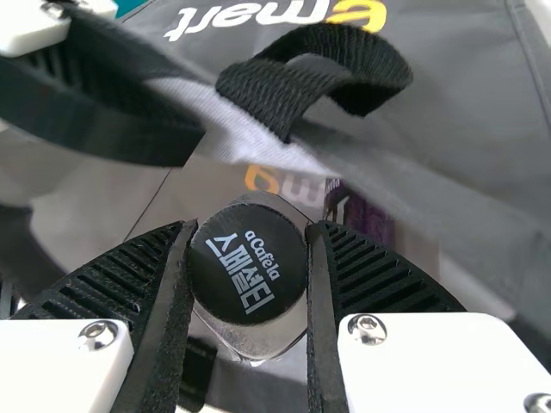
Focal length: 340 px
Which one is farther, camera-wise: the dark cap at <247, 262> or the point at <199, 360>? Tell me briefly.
Farther: the point at <199, 360>
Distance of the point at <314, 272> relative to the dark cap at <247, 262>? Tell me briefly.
The distance is about 2.2 centimeters.
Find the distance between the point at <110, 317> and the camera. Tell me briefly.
That's 7.4 centimeters.
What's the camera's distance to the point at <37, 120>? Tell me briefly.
I'd estimate 11.2 centimeters.
